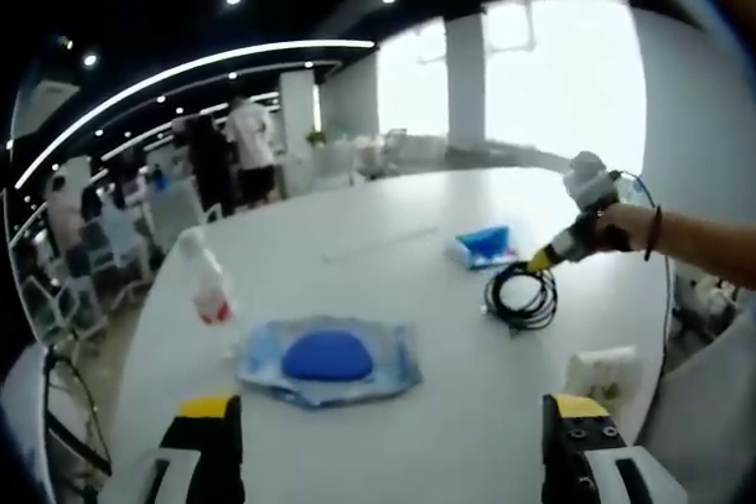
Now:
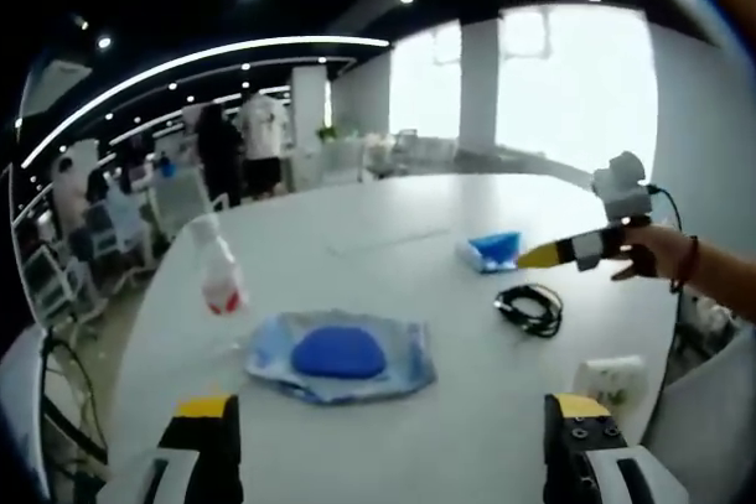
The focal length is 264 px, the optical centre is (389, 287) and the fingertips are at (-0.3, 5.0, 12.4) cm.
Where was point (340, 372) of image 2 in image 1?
[329, 375]
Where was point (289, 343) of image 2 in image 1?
[279, 349]
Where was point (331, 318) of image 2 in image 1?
[319, 323]
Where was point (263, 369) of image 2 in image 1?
[255, 376]
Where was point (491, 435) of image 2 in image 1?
[482, 433]
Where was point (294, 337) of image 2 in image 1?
[283, 343]
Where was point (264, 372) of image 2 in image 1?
[256, 378]
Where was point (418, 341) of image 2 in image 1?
[404, 342]
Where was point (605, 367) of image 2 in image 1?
[597, 359]
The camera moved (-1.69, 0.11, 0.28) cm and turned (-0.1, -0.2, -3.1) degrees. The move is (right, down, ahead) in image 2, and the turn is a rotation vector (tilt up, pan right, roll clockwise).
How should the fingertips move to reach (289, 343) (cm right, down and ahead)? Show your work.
In image 1: (279, 349)
Lens distortion: too large to triangulate
Estimated depth ≈ 30.3 cm
Right of the camera ≈ -12.3 cm
Down from the camera ≈ 6.9 cm
From the fingertips = (right, down, depth) - fingertips = (-12.3, 6.9, 30.3) - (-0.3, 5.0, 12.4) = (-12.0, 1.9, 17.9) cm
Between the fingers? no
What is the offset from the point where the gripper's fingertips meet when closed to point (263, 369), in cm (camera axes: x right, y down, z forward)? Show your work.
In image 1: (255, 376)
Lens distortion: too large to triangulate
Estimated depth ≈ 26.2 cm
Right of the camera ≈ -14.1 cm
Down from the camera ≈ 9.3 cm
From the fingertips = (right, down, depth) - fingertips = (-14.1, 9.3, 26.2) - (-0.3, 5.0, 12.4) = (-13.8, 4.3, 13.8) cm
Between the fingers? no
